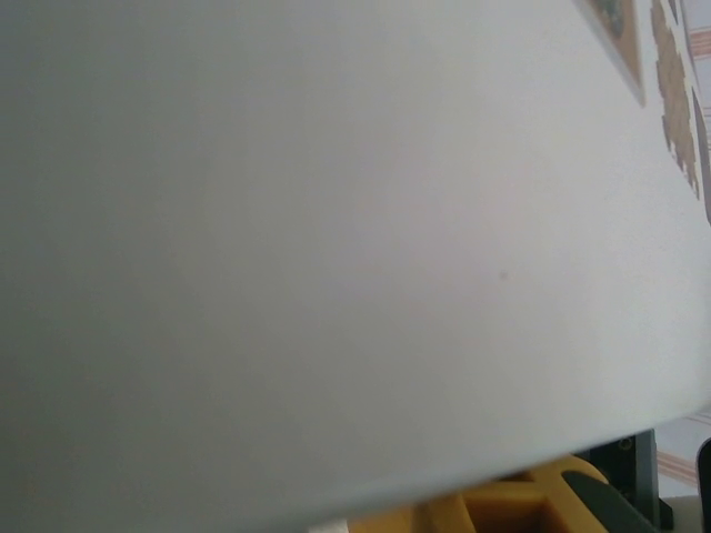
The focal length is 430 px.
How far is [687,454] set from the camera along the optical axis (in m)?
0.569

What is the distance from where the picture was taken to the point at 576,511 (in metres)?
0.053

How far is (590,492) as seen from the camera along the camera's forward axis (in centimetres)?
5.6

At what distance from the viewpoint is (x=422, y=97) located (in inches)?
1.71

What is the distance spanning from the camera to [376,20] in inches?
1.61

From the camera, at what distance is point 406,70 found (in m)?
0.042

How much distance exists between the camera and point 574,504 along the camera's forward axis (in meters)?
0.054

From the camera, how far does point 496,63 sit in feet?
0.159
